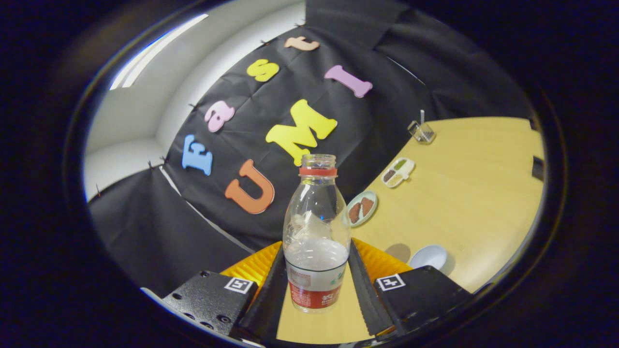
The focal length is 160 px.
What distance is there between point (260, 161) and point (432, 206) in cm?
85.8

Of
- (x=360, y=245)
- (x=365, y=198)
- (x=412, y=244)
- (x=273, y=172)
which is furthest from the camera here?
(x=273, y=172)

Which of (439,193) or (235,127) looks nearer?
(439,193)

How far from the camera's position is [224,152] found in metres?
0.846

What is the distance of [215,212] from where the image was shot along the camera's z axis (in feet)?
2.826

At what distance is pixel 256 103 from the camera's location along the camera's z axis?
2.655 ft

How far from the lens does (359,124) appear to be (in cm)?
82.2

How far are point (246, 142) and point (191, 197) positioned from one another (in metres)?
0.619

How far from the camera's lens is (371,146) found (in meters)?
0.846

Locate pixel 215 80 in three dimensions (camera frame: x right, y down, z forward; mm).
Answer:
(-740, -825, 763)

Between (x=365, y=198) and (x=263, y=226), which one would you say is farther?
(x=263, y=226)

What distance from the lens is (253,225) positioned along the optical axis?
90.0cm

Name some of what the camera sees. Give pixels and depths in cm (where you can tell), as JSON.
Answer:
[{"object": "round plate", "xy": [363, 208], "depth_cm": 68.5}, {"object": "oblong divided tray", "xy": [398, 172], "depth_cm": 64.8}, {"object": "clear container", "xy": [421, 131]}, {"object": "small white cup", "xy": [429, 256], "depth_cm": 17.8}, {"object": "wooden table", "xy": [474, 193]}, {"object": "bottle", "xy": [316, 232], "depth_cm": 10.2}]

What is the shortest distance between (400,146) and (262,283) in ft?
3.320

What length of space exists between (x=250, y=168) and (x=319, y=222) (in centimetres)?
84.8

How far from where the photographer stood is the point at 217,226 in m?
0.871

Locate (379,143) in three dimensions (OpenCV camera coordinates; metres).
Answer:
(0.389, -0.219, 0.845)

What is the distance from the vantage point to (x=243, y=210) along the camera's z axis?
0.890 metres
